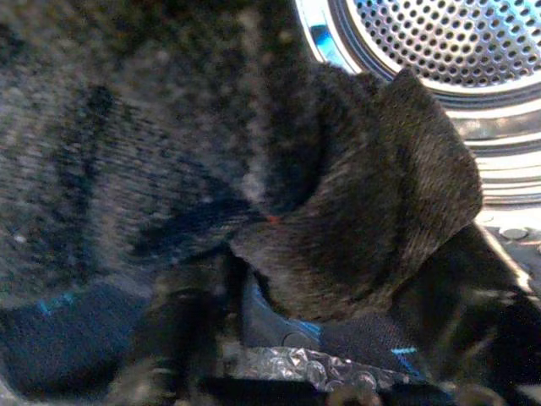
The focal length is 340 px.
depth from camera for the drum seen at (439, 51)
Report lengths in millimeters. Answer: 449 mm
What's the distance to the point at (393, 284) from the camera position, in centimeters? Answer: 6.1 cm
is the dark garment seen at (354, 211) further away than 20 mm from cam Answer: yes
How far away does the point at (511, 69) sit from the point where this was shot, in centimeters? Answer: 40.9 cm
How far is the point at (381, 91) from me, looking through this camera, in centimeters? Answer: 6.2 cm
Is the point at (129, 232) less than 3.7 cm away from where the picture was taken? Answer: no
